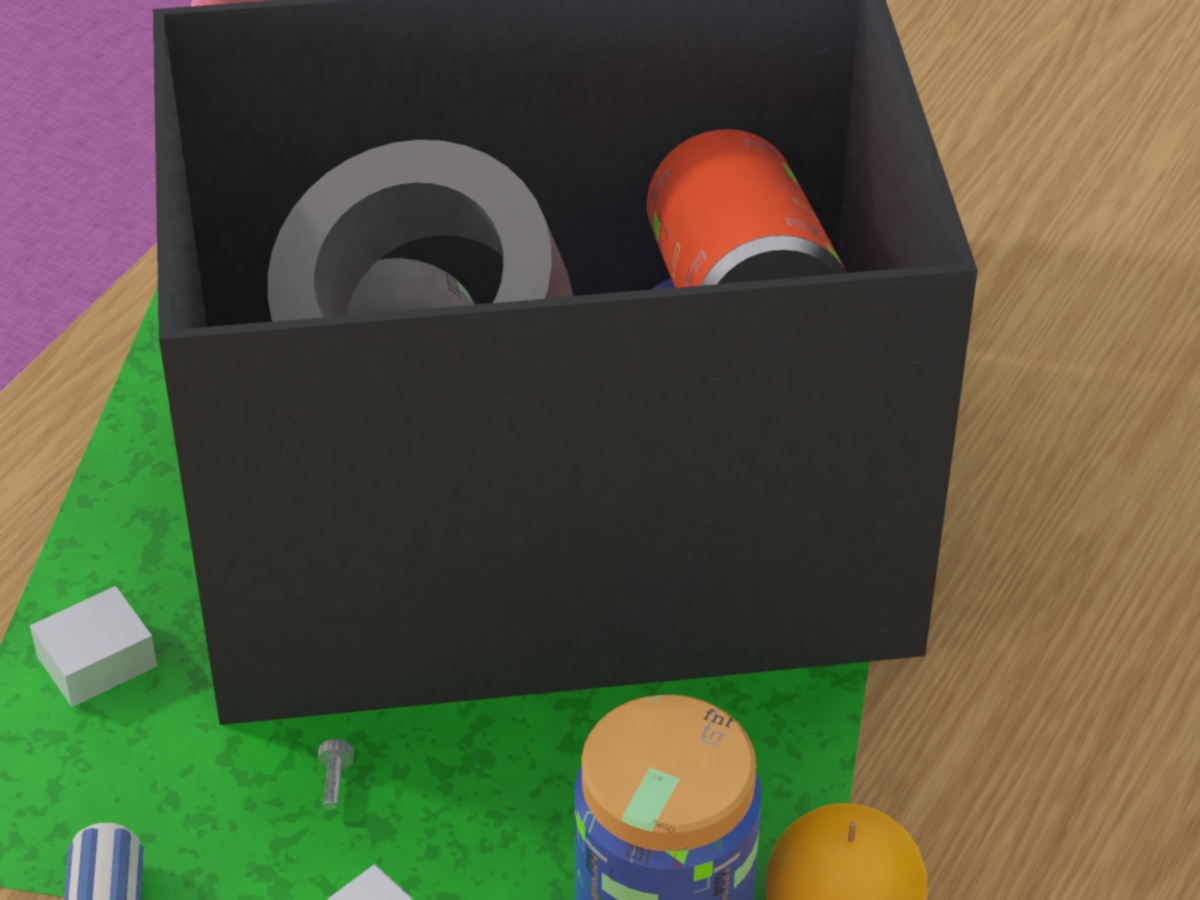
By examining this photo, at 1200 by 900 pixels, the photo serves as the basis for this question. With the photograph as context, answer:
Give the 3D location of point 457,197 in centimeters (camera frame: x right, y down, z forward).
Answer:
(-5.6, -10.0, 106.5)

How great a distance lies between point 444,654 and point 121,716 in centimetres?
14.0

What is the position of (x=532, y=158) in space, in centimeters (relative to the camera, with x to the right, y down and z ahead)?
(-3.0, -12.8, 117.9)

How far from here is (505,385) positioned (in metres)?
1.002

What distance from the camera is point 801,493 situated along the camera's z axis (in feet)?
3.494

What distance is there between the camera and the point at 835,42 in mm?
1155

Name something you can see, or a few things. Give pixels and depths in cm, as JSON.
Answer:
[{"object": "bolt", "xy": [334, 764], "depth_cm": 109.4}]

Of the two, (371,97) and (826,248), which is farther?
(371,97)

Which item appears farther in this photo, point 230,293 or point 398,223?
point 230,293

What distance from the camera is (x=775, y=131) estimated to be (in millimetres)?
1185

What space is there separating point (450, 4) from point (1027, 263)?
0.357 m

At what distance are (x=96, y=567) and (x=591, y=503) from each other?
25.5 cm

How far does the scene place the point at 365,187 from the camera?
106.5 centimetres

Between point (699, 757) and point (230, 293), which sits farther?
point (230, 293)

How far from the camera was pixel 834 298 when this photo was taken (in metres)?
0.992

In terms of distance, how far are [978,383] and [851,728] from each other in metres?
0.220

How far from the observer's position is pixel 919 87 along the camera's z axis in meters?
1.424

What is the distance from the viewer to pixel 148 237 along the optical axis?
7.447 feet
